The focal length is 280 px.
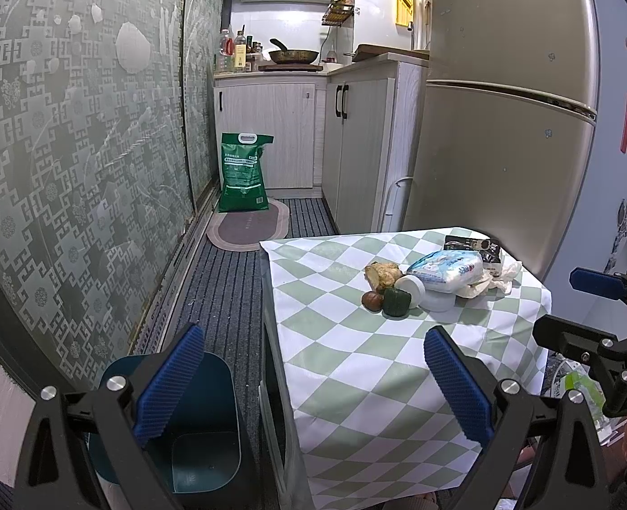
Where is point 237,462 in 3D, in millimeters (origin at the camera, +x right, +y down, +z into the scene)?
(-155, 430, 437)

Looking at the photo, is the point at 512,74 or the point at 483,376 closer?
the point at 483,376

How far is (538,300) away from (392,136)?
0.49 m

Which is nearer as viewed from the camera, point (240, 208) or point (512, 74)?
point (512, 74)

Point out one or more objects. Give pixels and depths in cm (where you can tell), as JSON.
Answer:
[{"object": "green sack", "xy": [244, 172], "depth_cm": 134.5}, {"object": "striped floor mat", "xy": [224, 292], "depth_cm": 90.3}, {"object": "dark teal bin", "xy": [193, 427], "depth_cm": 47.5}, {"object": "patterned glass wall", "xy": [66, 175]}, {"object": "green-and-white checked cloth", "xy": [359, 355], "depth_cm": 19.2}, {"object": "black packet", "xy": [476, 247]}]

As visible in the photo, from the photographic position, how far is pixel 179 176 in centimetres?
88.0

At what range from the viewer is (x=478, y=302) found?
244 mm

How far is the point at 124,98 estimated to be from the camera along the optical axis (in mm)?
448

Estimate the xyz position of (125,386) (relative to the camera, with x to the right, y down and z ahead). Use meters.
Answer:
(-0.056, 0.040, 0.062)

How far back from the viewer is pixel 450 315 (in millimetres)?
230

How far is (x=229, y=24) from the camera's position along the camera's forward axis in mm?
1293

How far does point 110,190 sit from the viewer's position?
45.7 cm

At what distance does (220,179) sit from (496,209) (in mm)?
1402

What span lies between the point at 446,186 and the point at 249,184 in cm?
108.7

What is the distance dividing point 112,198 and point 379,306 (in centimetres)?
56.1

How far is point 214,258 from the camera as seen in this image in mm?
1062

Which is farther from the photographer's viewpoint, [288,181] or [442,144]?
[288,181]

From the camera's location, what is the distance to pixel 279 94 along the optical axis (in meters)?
1.24
